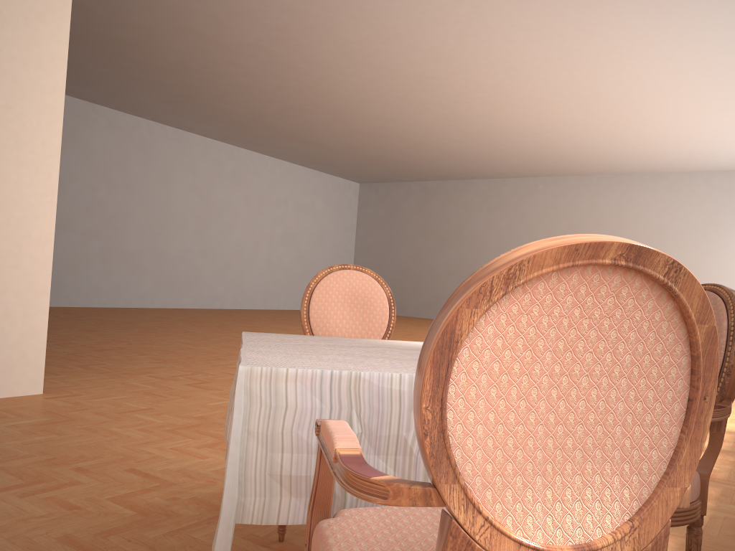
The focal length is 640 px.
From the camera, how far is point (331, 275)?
8.36ft

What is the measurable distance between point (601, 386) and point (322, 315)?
1.77 metres

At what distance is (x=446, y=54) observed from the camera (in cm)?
852

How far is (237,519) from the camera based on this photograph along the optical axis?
4.04 ft

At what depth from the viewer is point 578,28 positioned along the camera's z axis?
7390mm

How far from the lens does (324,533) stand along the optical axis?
1077 mm

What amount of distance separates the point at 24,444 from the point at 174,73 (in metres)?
8.46

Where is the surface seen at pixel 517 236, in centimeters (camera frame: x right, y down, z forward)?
(401, -125, 1697)

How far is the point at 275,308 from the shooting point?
56.2ft

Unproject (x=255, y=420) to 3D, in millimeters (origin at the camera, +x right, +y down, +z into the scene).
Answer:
(-217, 266, 1235)

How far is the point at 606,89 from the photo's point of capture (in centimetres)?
943

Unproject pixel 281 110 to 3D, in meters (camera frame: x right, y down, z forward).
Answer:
(-1.62, -3.25, 11.94)

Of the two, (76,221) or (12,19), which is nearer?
(12,19)

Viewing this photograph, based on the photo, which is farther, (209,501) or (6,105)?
(6,105)

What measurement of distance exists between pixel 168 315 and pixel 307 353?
437 inches

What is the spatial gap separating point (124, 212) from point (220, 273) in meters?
2.98

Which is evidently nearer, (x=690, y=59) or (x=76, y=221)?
(x=690, y=59)

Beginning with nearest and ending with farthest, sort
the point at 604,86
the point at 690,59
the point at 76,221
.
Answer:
the point at 690,59, the point at 604,86, the point at 76,221

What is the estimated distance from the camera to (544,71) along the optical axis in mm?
8873

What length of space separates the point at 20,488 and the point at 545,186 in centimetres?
1577

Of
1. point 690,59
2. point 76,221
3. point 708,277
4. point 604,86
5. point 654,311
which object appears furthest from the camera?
point 708,277

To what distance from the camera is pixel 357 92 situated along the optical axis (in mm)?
10475

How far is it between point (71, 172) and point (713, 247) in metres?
13.7
